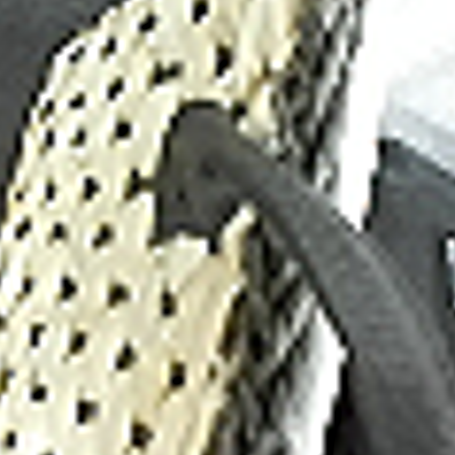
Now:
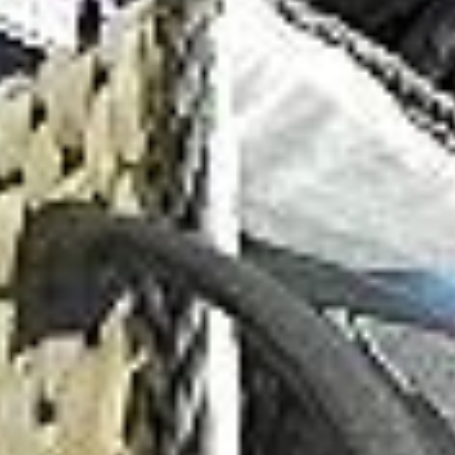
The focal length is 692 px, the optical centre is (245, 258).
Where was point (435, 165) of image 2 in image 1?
out of view
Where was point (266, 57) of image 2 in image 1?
out of view
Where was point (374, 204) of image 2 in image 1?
out of view
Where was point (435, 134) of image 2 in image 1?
out of view
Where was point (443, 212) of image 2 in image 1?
out of view
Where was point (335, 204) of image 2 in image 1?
out of view
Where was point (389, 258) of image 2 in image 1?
out of view
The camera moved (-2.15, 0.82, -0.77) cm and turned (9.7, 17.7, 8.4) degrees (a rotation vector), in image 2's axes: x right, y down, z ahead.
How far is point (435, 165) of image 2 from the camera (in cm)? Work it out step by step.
In image 1: out of view, so can't triangulate
Depth by eye ~ 24.5 cm
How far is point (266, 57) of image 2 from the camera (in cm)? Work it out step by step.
In image 1: out of view, so can't triangulate
Depth by eye ~ 18.3 cm
